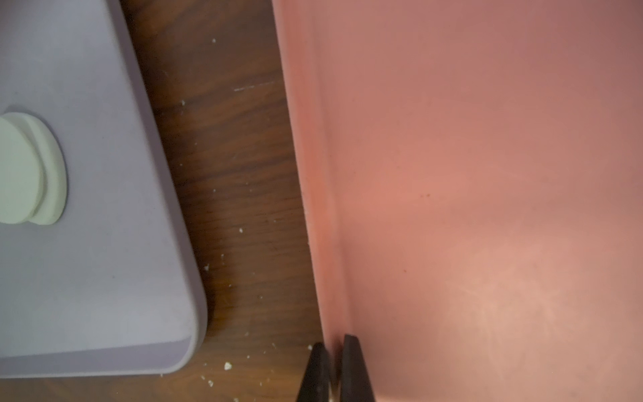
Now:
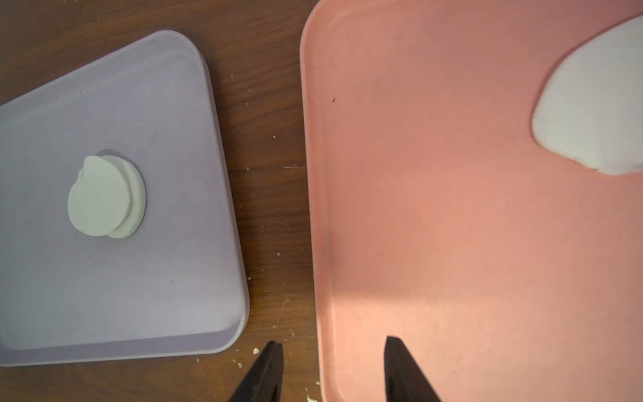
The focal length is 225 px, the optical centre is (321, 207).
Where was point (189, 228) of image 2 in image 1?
[121, 203]
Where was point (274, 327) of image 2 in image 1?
[247, 334]
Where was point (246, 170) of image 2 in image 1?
[181, 105]
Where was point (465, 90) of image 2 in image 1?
out of view
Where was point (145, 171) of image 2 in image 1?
[58, 128]
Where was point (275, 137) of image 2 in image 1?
[215, 41]
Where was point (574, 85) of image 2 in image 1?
out of view
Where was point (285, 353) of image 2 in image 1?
[266, 371]
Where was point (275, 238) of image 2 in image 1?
[234, 206]
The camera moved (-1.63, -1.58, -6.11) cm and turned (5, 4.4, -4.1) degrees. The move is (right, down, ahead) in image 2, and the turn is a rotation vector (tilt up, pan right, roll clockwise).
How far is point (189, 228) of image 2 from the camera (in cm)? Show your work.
Match in image 1: (121, 203)
Lens distortion: small
With the camera's turn undone = (121, 203) rotated by (-5, -4.4, 4.1) degrees = (88, 207)
Shift in x = 88 - 189 = -101 px
Pixels from centre = 88 - 321 = -233 px
Depth = (focal length * move right - pixels from centre * move ahead) / shift = (225 * (-1.63) - (-233) * (-6.11)) / (-101) = (-366.75 - 1423.63) / (-101) = -1790.38 / (-101) = 17.7 cm
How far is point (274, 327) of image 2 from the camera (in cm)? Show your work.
Match in image 1: (247, 334)
Lens distortion: small, but non-square pixels can throw off triangulation
Estimated depth ≈ 16.7 cm
